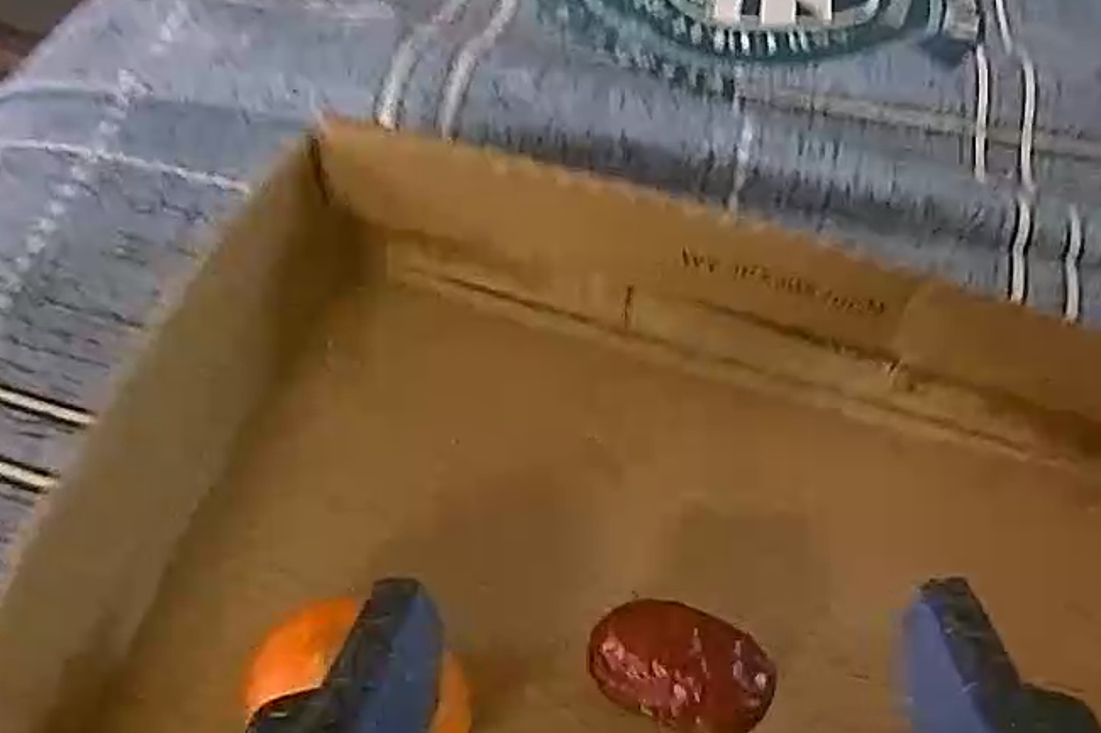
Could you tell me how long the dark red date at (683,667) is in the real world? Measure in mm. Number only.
32
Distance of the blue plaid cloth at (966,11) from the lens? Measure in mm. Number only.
321
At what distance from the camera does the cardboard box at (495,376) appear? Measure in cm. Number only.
21.1
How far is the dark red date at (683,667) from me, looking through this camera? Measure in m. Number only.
0.165
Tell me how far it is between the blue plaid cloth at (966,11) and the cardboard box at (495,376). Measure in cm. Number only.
20.6
